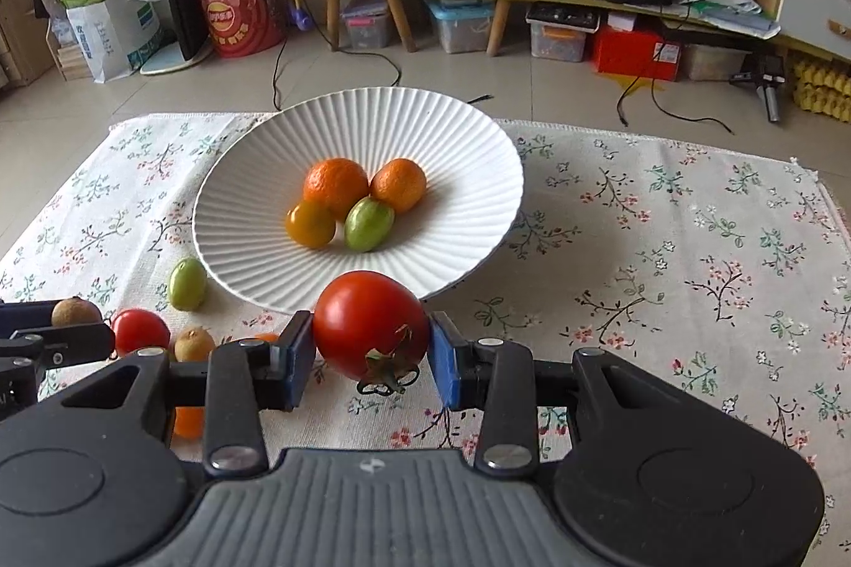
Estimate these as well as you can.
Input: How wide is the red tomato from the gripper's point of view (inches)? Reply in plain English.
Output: The true width of the red tomato is 1.4 inches.
